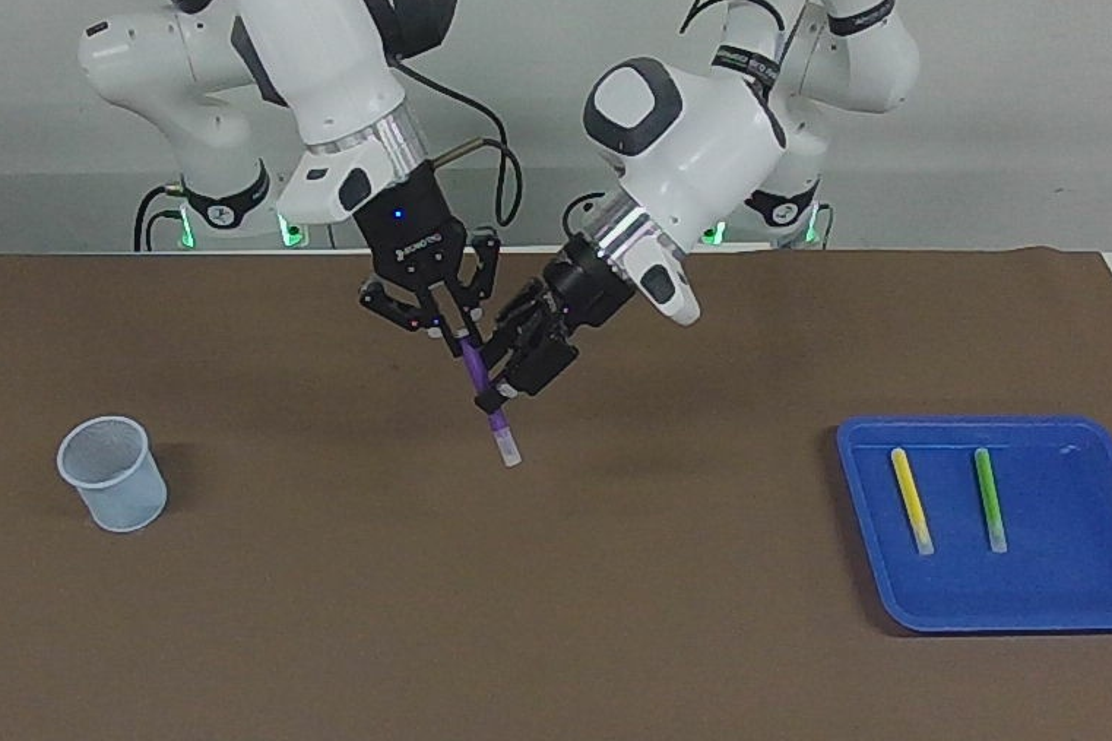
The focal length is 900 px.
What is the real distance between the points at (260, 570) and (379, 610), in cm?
13.8
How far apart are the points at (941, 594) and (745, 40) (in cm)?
60.2
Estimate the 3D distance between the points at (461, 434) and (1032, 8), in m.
1.42
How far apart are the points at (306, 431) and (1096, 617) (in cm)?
88.0
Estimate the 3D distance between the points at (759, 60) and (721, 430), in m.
0.42
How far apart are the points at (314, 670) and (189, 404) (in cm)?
38.1
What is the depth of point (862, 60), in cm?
109.9
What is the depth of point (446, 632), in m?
0.93
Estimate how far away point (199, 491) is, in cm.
101.7
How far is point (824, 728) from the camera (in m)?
0.88
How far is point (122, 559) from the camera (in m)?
0.97
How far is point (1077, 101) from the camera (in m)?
1.84
